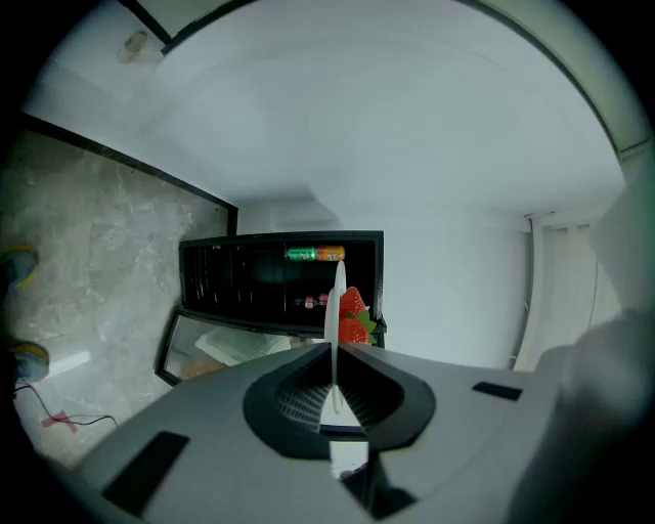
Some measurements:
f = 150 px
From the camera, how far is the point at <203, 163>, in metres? About 0.516m
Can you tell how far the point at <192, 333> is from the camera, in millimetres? About 710mm
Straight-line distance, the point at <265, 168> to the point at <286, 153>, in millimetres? About 157mm
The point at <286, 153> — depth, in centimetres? About 54.2cm
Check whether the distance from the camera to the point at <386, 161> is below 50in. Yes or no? Yes
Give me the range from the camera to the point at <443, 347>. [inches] About 38.1in
